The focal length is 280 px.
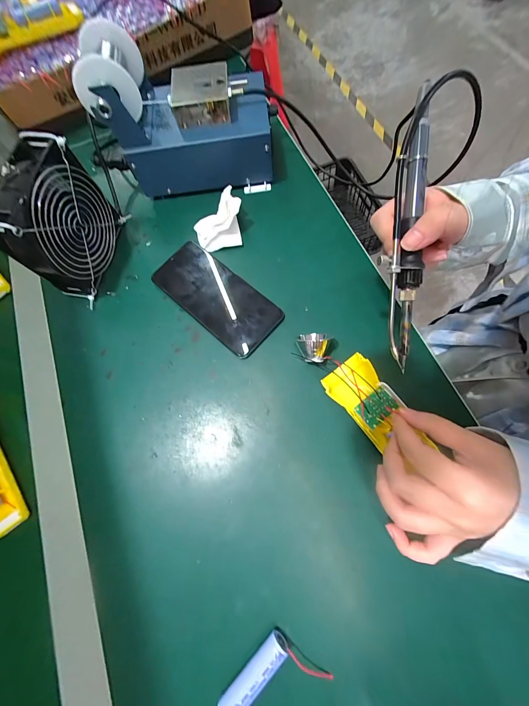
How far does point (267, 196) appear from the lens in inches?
15.48

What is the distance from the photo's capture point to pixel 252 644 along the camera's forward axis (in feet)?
0.787

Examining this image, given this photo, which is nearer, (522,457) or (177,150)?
(522,457)

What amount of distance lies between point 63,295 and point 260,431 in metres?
0.301

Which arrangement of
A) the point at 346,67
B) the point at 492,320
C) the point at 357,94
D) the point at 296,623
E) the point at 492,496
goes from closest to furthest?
1. the point at 492,496
2. the point at 296,623
3. the point at 492,320
4. the point at 357,94
5. the point at 346,67

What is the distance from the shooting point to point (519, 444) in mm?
208

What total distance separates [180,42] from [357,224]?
3.316ft

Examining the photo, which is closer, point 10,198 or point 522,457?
point 522,457

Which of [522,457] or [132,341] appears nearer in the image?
[522,457]

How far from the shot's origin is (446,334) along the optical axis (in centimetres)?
41.2

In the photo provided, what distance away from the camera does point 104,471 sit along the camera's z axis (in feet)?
0.963

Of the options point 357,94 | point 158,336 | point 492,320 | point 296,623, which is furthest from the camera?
point 357,94

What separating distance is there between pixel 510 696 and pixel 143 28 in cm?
85.5

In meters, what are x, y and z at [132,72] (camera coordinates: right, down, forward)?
(-0.158, -0.336, 0.341)

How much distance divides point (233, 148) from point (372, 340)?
282mm

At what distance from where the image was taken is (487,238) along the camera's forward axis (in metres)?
0.225

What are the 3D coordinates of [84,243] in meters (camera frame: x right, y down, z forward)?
(-0.208, -0.126, 0.330)

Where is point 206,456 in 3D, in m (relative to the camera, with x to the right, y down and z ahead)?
(-0.059, 0.106, 0.293)

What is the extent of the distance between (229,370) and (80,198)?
0.832 feet

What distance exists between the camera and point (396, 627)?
9.77 inches

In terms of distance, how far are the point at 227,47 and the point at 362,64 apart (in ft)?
6.852

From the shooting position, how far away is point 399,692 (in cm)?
23.1

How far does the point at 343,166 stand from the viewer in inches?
45.92
